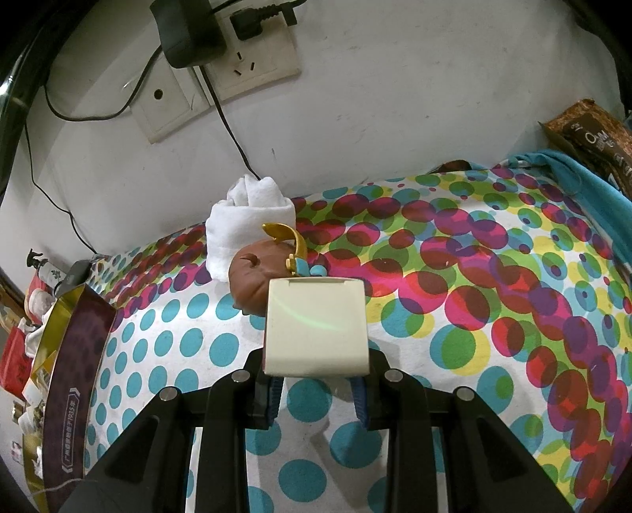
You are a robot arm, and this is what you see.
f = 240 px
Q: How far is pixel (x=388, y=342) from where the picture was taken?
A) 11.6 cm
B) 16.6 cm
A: A)
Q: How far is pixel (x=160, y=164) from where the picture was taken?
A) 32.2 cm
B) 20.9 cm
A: B)
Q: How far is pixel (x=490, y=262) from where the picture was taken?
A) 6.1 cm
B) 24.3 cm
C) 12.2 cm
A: C)
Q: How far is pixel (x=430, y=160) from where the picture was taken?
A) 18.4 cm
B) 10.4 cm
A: A)
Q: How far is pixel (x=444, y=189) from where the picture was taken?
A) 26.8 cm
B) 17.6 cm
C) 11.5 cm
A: B)
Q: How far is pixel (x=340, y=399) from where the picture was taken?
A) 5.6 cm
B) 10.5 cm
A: B)
